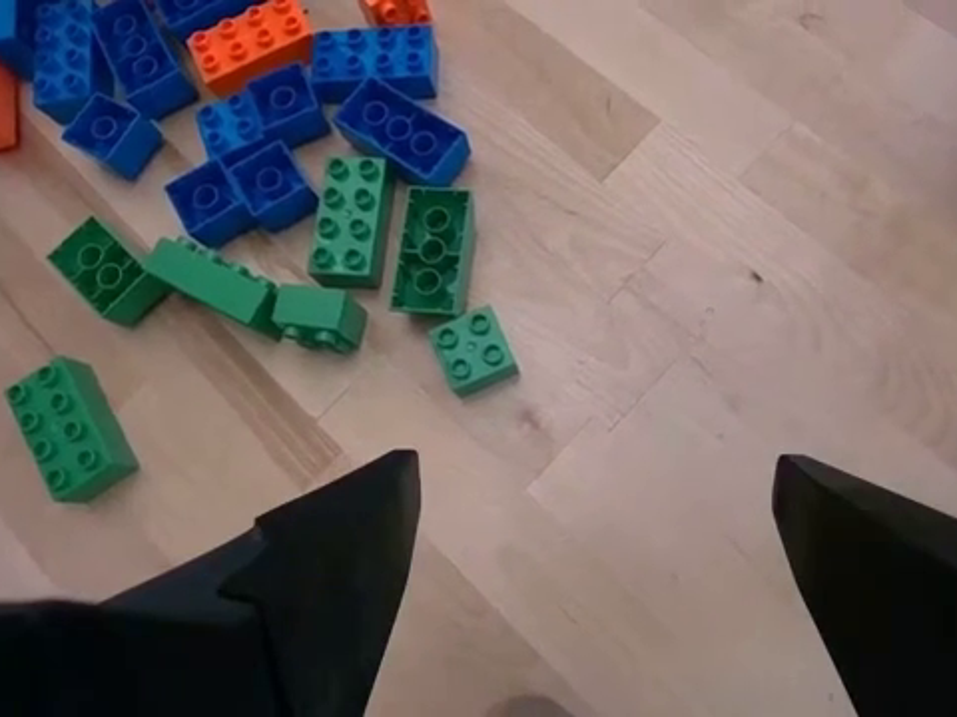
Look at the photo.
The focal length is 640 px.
[request] If the arms must not cross, with one working from the image's left and the other from its right, which object goes to the left arm, the green brick located at <435, 247> or the green block located at <72, 435>?
Options: the green brick | the green block
[reply] the green block
[request] If the green block located at <72, 435> were pushed directly away from the green brick located at <435, 247>, would it move to the left or right in the image?
Options: right | left
[reply] left
[request] If detections are sorted by top-left-origin y in ascending order, which comes first, the green block located at <72, 435> or the green brick located at <435, 247>?
Options: the green brick | the green block
[reply] the green brick
[request] In a 180-degree rotated copy of this photo, is the gripper to the right of the blue block located at <387, 126>?
Options: yes | no
[reply] no
